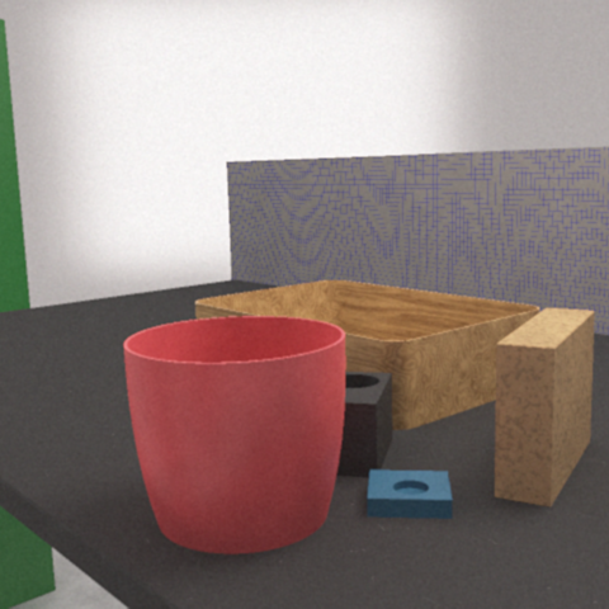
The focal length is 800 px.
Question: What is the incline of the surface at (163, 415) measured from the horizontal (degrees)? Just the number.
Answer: 88

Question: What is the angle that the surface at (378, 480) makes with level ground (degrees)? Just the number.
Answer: 0

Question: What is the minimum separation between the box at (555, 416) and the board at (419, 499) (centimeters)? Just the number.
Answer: 3.8

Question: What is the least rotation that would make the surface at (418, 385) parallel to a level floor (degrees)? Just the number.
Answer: 90

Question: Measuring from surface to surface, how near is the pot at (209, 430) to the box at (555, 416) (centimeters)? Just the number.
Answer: 12.4

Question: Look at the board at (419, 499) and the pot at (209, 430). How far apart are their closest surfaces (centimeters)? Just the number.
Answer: 2.8

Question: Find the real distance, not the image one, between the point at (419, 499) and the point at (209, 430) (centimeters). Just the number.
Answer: 18.6

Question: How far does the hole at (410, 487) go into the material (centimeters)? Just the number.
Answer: 0.7

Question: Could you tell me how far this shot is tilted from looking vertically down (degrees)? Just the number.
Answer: 80

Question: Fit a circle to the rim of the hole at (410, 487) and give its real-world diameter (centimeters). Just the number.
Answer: 3.0

